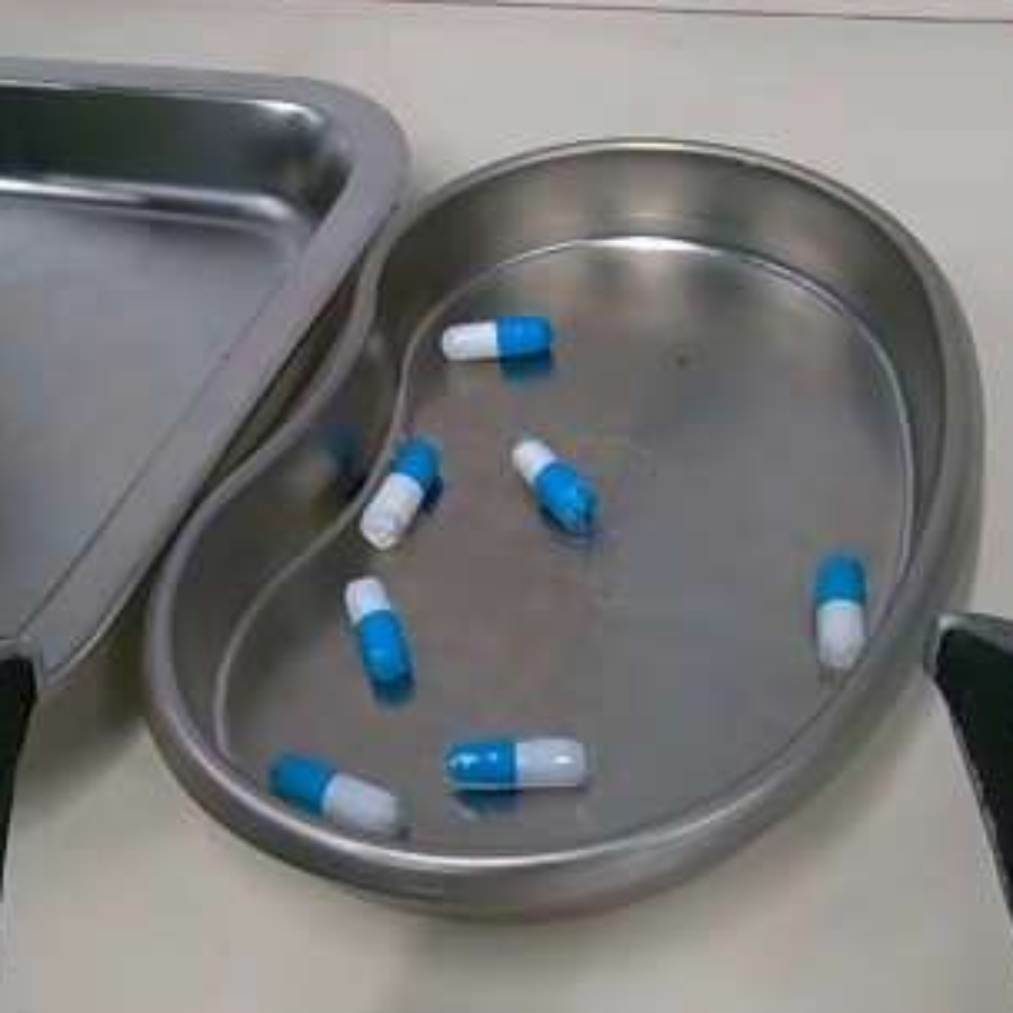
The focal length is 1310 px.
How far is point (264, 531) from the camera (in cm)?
22.6
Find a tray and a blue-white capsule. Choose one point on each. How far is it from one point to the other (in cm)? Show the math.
Tray: at (758, 384), depth ≈ 24.7 cm
Blue-white capsule: at (478, 764), depth ≈ 19.6 cm
Offset across the image ≈ 8.7 cm
Depth offset = 24.7 - 19.6 = 5.1 cm
Straight-line distance = √(offset across the image² + depth offset²) = √(8.7² + 5.1²) = 10.1 cm
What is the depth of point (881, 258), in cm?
24.1
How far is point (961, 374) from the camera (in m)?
0.212
